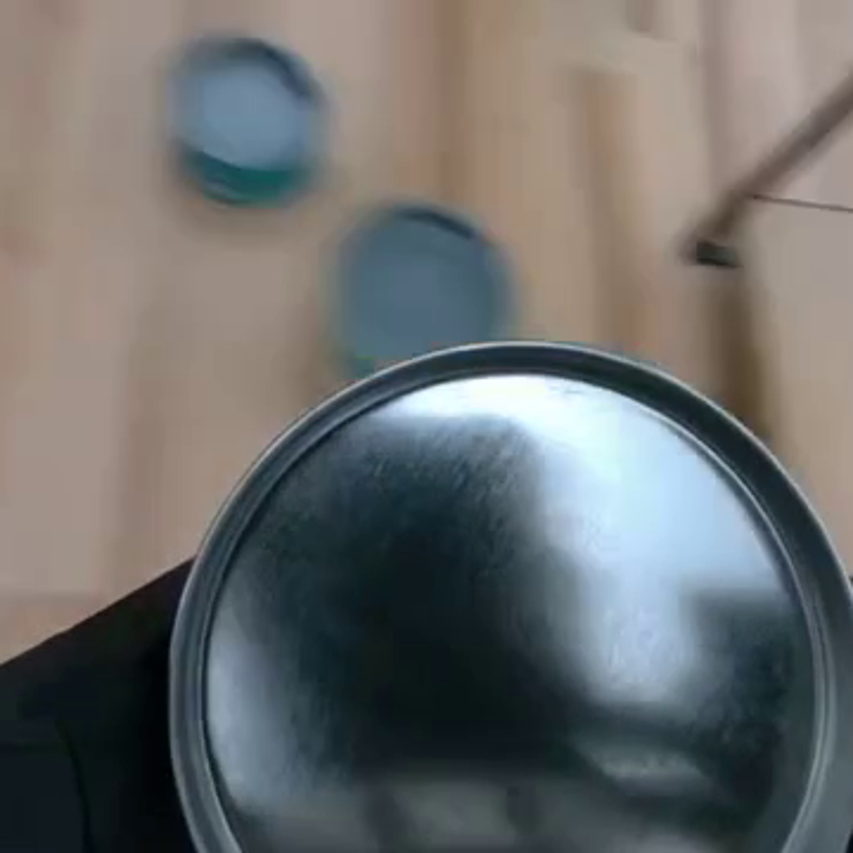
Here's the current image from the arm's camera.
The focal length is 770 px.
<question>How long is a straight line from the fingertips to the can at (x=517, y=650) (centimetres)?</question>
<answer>3.9 cm</answer>
